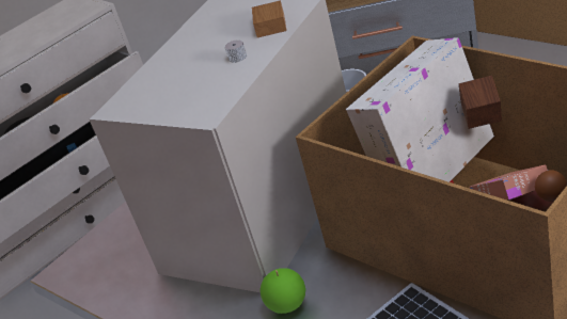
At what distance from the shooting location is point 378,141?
4.086 ft

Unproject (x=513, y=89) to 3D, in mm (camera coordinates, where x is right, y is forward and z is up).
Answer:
(353, 1335, 109)

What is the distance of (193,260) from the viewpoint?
136.8 centimetres

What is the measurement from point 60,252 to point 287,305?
154.9 centimetres

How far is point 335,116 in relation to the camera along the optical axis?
4.318 feet

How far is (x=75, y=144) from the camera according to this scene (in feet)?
8.60

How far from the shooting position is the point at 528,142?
1.38 meters

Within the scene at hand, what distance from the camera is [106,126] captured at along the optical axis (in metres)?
1.25

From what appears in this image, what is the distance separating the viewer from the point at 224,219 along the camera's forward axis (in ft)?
4.16

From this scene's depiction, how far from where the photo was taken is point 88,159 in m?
2.48

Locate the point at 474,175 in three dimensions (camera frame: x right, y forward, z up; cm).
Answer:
(31.8, 144.3, -2.7)

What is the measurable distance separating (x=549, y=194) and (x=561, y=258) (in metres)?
0.12

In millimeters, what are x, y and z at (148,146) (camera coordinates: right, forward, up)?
(-189, 1238, 18)

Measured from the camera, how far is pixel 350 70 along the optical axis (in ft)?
5.22
